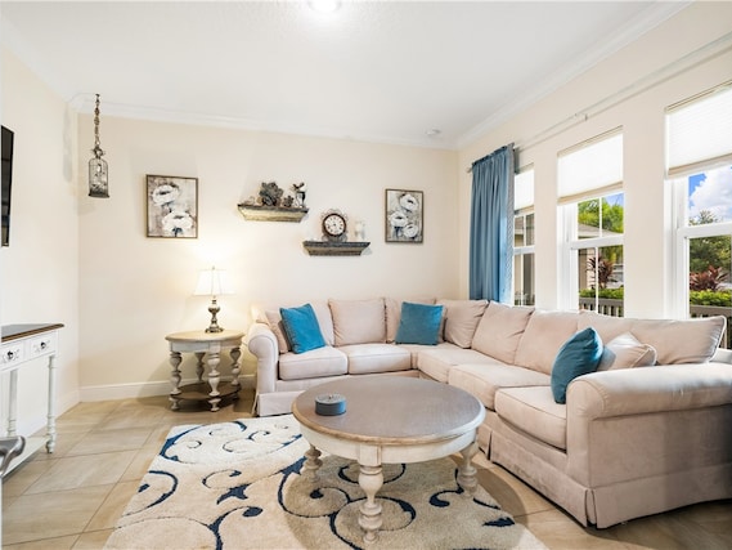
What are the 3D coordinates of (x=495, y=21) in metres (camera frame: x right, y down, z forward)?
(0.81, -1.58, 2.49)

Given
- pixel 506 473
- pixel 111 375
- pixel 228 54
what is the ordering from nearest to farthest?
pixel 506 473 → pixel 228 54 → pixel 111 375

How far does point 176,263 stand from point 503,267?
318 centimetres

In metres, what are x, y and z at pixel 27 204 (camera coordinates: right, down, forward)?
(-2.45, -0.51, 2.93)

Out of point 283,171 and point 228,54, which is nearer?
point 228,54

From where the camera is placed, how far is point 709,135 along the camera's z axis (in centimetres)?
222

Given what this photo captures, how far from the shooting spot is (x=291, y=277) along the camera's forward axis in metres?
4.25

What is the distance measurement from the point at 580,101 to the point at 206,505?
3.59 m

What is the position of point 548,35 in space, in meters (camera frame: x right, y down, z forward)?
(1.21, -1.59, 2.64)

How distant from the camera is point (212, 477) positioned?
7.39ft

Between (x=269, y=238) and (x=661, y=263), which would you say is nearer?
(x=661, y=263)

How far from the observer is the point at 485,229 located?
4.08 meters

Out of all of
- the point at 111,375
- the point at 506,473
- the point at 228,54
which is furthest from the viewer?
the point at 111,375

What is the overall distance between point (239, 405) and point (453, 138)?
3.67 meters

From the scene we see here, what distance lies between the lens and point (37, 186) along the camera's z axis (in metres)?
3.06

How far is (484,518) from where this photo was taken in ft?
6.07

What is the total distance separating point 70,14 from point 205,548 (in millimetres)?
3061

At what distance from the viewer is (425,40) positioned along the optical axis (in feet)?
8.85

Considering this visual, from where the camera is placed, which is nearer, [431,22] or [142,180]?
[431,22]

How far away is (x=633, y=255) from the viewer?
2.63 metres

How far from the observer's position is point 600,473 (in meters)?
1.76

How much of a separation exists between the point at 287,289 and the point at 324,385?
196 centimetres

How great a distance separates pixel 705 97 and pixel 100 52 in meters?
3.90
